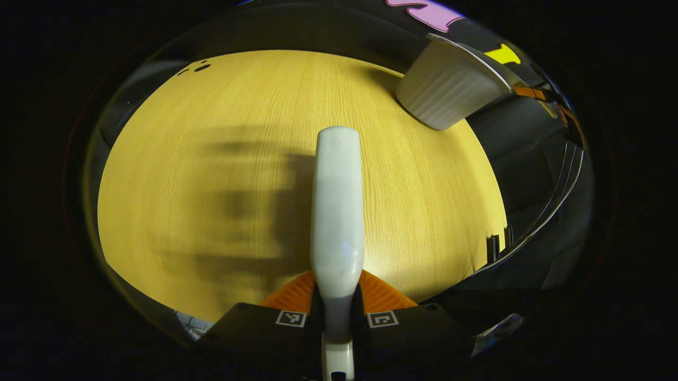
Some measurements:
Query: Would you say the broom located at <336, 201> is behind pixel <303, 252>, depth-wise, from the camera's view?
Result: no
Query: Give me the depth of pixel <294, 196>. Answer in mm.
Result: 175 mm or so.
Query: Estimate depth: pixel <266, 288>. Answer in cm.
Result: Roughly 13.7 cm from the viewpoint.
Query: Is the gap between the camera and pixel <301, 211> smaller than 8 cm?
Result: no
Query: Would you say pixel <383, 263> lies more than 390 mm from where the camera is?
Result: no
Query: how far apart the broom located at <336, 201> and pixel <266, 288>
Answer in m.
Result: Somewhere around 0.133 m.
